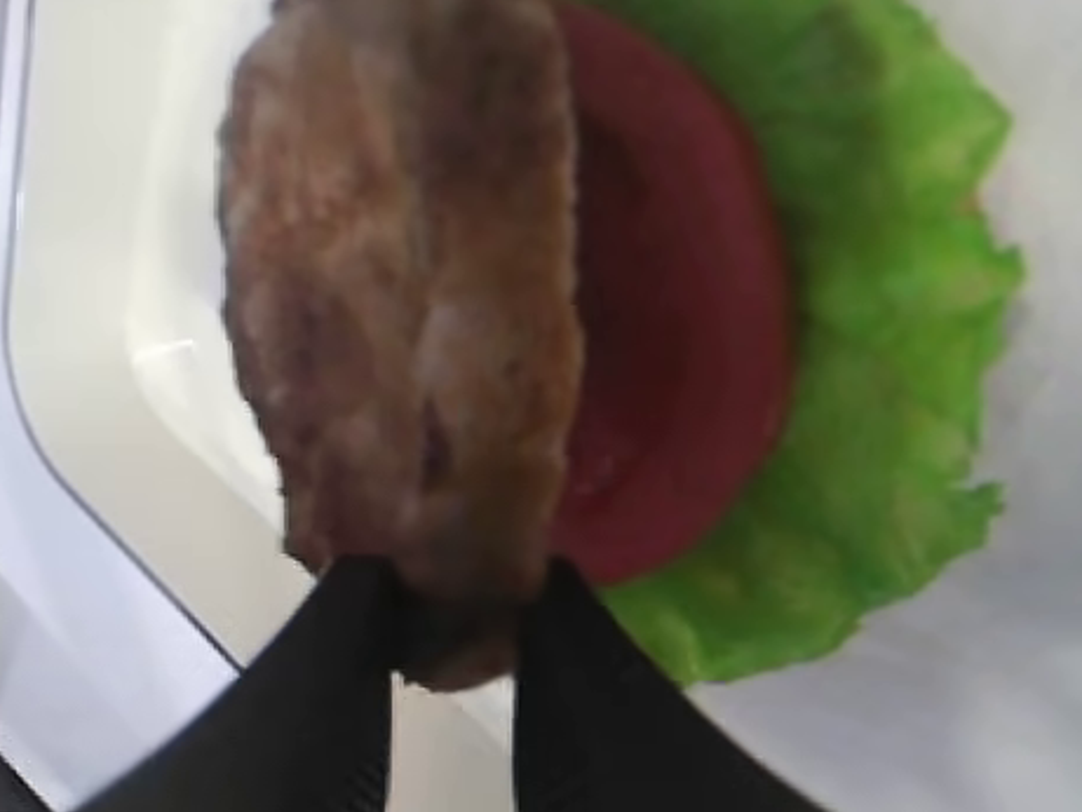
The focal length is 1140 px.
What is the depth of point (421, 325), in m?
0.104
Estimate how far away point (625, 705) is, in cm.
8.7
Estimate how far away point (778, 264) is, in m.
0.128
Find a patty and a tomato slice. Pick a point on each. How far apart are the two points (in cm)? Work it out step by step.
Patty: at (407, 254), depth: about 10.6 cm
Tomato slice: at (674, 325), depth: about 13.2 cm
Offset in the image plane: about 3.0 cm
Depth offset = 13.2 - 10.6 = 2.6 cm
Total distance = sqrt(offset in the image plane^2 + depth offset^2) = sqrt(3.0^2 + 2.6^2) = 4.0 cm
